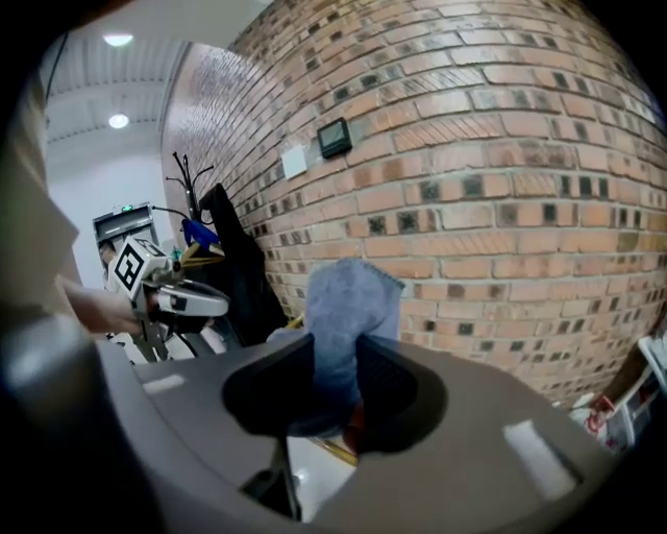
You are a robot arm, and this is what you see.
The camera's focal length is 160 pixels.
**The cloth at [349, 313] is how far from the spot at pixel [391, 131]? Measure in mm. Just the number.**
393

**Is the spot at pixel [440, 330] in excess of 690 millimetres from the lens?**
no

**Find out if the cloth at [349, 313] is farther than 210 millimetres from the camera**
no

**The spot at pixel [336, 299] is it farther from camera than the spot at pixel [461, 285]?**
no

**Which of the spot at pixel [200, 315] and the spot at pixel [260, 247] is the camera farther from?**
spot at pixel [260, 247]

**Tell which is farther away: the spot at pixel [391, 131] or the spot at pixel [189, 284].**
spot at pixel [391, 131]

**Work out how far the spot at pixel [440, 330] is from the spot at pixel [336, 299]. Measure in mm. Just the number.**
444

